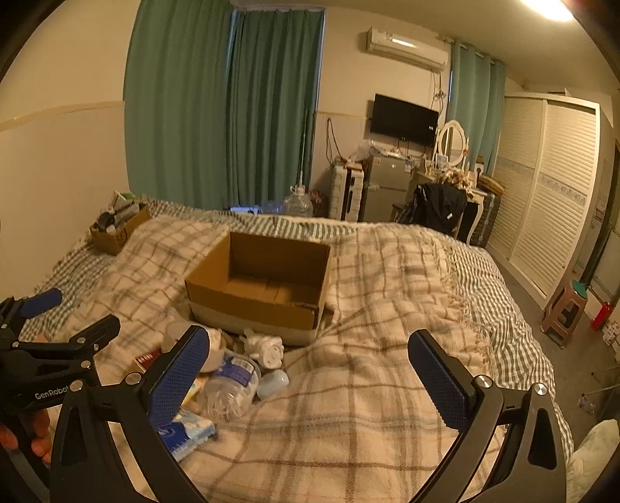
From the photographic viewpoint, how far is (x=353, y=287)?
497 mm

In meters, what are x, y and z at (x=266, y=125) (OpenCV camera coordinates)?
(-0.461, -1.404, 2.190)

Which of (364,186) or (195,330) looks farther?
(364,186)

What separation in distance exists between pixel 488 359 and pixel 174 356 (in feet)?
1.355

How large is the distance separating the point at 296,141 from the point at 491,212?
2.323 metres

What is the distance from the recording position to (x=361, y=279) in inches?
19.93

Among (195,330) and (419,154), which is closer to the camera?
(195,330)

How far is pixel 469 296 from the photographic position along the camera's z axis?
1.605ft

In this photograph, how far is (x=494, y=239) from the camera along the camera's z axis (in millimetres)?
2220

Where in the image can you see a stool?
(566,310)

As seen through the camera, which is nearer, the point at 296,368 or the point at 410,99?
the point at 296,368

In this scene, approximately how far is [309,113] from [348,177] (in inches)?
33.29

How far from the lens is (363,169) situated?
2125 millimetres

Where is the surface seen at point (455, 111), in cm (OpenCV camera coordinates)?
(161.9, -164.9, 191.7)

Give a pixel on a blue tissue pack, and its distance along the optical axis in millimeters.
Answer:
(186,430), 166 millimeters

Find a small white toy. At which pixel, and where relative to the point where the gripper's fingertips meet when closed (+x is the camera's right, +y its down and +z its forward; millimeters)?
(267, 348), offset (-60, 90, 187)

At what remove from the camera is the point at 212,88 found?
1.576m

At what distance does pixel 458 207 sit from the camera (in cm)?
135.5

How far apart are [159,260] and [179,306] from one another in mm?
168

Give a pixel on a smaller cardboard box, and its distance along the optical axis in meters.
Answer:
[116, 228], 0.578 meters

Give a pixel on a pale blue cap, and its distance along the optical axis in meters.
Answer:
(273,383), 0.275 meters

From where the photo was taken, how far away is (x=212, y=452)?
0.523 feet
